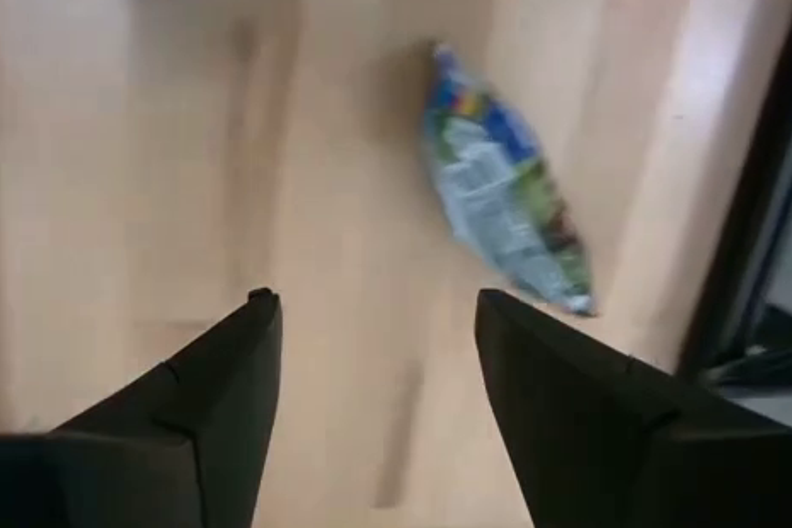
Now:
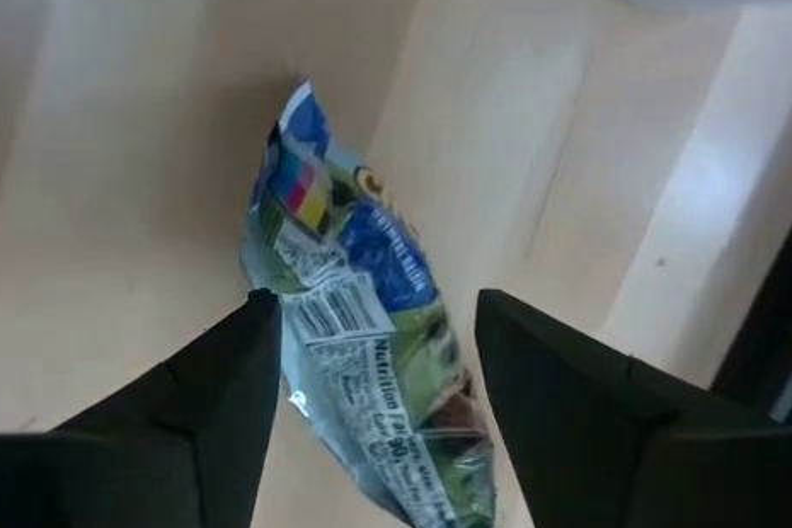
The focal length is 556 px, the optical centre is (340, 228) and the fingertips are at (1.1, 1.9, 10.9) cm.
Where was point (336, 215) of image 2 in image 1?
[483, 111]
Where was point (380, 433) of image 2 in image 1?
[515, 245]
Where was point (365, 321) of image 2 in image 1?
[498, 174]
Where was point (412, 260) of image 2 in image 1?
[528, 133]
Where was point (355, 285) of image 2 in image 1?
[490, 153]
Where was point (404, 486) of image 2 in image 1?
[534, 274]
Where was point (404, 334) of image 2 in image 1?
[522, 177]
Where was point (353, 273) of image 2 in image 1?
[491, 145]
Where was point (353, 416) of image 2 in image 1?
[496, 238]
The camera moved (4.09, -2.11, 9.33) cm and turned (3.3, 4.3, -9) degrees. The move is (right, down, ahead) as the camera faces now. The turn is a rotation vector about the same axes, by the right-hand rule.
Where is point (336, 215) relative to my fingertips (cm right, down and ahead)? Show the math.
In image 1: (483, 111)
Lens distortion: small
Without the rotation = (483, 111) rotated by (-3.3, -4.3, 9) degrees = (452, 166)
Parallax in x = 452 − 336 = 116 px
Pixels from centre = 452 − 340 = 112 px
Depth = (focal length × move right − pixels from centre × move ahead) ÷ parallax = (556 × 4.09 − 112 × 9.33) ÷ 116 = (2274.04 − 1044.96) ÷ 116 = 1229.08 ÷ 116 = 10.6 cm
Right of the camera = (x − centre x) × depth ÷ focal length = (336 − 340) × 10.6 ÷ 556 = -0.1 cm
Down from the camera = (y − centre y) × depth ÷ focal length = (215 − 228) × 10.6 ÷ 556 = -0.2 cm
From the fingertips = (right, down, depth) − fingertips = (-0.1, -0.2, 10.6) − (1.1, 1.9, 10.9) = (-1.2, -2.1, -0.3) cm
Between the fingers? no
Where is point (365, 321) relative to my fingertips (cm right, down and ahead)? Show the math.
In image 1: (498, 174)
Lens distortion: small
Without the rotation = (498, 174) rotated by (-3.3, -4.3, 9) degrees = (457, 228)
Parallax in y = 228 − 321 = -93 px
Pixels from centre = 228 − 228 = 0 px
Depth = (focal length × move down − pixels from centre × move ahead) ÷ parallax = (556 × (-2.11) − 0 × 9.33) ÷ (-93) = (-1173.16 − 0) ÷ (-93) = -1173.16 ÷ (-93) = 12.6 cm
Right of the camera = (x − centre x) × depth ÷ focal length = (365 − 340) × 12.6 ÷ 556 = 0.6 cm
Down from the camera = (y − centre y) × depth ÷ focal length = (321 − 228) × 12.6 ÷ 556 = 2.1 cm
From the fingertips = (right, down, depth) − fingertips = (0.6, 2.1, 12.6) − (1.1, 1.9, 10.9) = (-0.5, 0.2, 1.7) cm
Between the fingers? maybe
